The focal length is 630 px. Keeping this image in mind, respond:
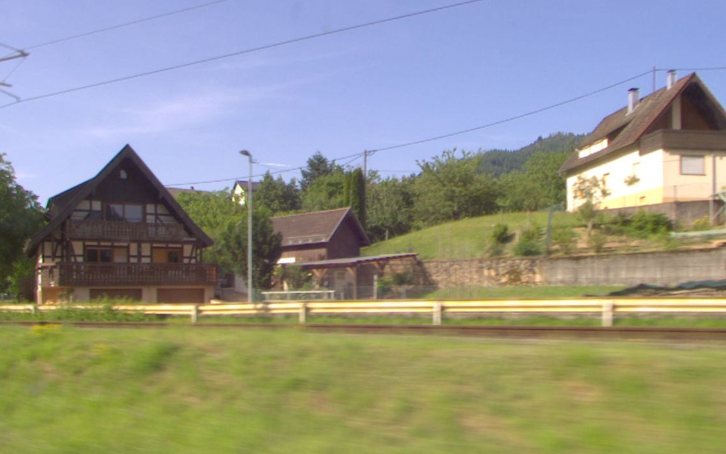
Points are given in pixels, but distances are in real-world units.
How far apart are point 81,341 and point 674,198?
45.7 m

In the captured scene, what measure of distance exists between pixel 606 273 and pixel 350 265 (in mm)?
13274

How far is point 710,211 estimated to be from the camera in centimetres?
3752

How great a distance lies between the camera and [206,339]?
8.21 m

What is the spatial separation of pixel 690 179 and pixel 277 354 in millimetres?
46394

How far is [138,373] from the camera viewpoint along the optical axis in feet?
25.1

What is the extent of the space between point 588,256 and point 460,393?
29556mm

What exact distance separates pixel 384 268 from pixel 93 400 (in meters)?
27.7

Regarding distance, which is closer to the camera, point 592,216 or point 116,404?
point 116,404

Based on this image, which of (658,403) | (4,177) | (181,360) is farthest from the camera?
(4,177)

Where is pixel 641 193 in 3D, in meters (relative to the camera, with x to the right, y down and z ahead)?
(21.01, -2.35, 48.36)

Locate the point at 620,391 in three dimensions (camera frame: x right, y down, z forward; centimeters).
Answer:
(222, 136, 534)

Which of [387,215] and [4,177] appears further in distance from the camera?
[387,215]

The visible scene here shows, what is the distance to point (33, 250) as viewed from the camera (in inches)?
1788

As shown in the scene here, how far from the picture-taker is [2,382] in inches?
312

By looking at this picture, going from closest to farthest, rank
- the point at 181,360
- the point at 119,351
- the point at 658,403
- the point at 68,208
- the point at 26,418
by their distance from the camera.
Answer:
the point at 658,403 → the point at 26,418 → the point at 181,360 → the point at 119,351 → the point at 68,208

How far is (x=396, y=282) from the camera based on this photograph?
33.8m

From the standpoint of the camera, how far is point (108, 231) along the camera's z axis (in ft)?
121

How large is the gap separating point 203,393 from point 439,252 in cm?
3330

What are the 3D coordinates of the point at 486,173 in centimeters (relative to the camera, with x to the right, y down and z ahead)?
(1078, -436, 5600)

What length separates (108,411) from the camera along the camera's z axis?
6346 mm

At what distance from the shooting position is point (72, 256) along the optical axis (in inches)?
1410

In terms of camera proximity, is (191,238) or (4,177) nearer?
(191,238)
